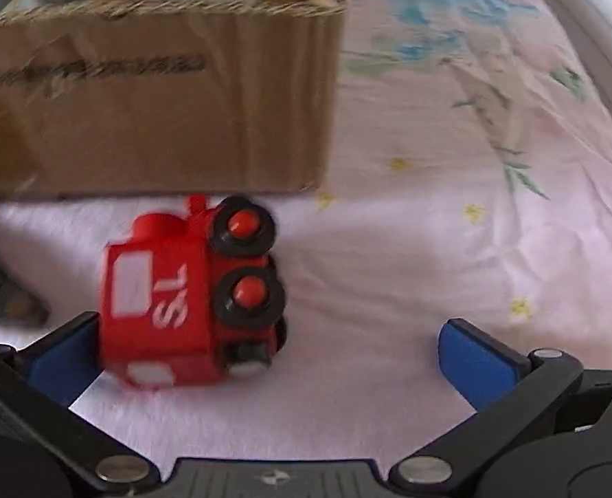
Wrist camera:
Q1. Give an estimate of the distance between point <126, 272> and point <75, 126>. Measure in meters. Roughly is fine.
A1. Approximately 0.05 meters

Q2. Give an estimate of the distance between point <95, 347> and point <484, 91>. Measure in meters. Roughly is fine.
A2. Approximately 0.19 meters

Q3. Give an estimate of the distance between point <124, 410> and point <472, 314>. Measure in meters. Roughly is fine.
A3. Approximately 0.11 meters

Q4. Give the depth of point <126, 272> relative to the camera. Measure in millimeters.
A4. Approximately 132 millimeters

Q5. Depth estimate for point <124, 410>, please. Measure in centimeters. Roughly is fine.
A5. Approximately 14 centimeters

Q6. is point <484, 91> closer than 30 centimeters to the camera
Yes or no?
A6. Yes

